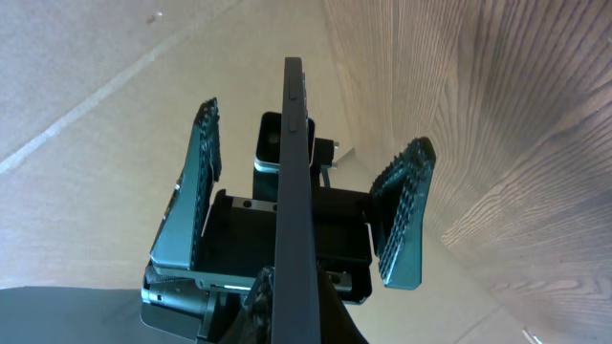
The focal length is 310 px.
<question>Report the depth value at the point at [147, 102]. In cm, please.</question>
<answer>45.4 cm</answer>
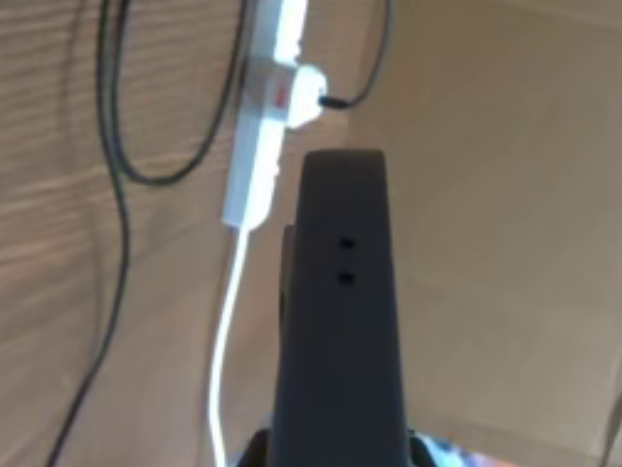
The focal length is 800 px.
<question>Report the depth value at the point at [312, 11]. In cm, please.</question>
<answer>77.3 cm</answer>
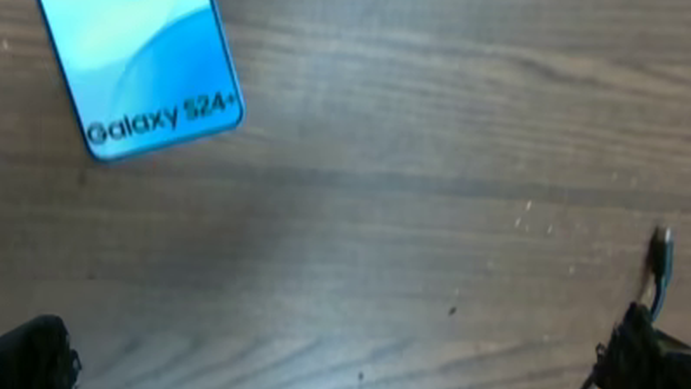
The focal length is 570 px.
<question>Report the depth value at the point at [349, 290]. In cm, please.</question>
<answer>30.3 cm</answer>
